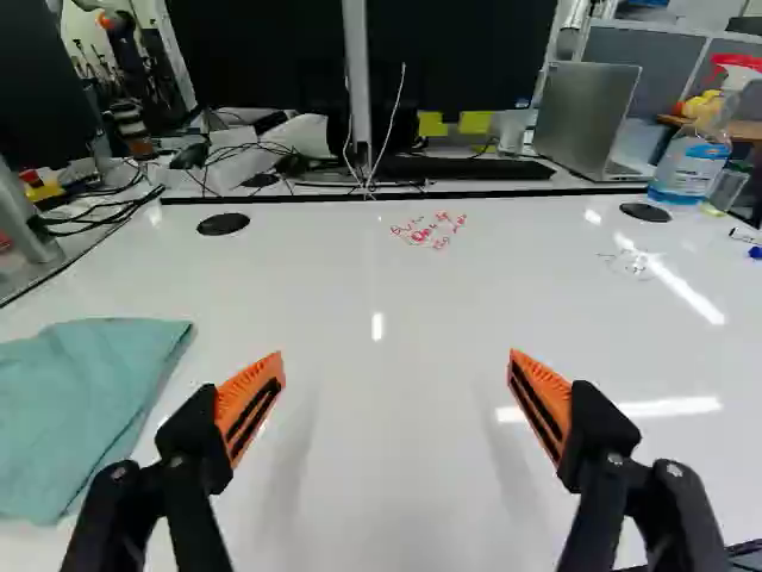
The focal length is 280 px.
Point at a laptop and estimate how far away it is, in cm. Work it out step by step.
Pixel: (587, 117)
Edges: (591, 62), (591, 180)
Apparent size = 180 - 62 = 118 px
True size ~ 25.7 cm
Distance = focal length * true size / apparent size = 280 * 25.7 / 118 = 61.0 cm
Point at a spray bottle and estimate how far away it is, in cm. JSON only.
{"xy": [695, 150], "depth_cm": 54.2}
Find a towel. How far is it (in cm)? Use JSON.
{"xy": [89, 399], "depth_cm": 23.2}
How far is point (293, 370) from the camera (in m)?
0.28
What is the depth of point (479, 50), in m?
0.59
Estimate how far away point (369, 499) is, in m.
0.20
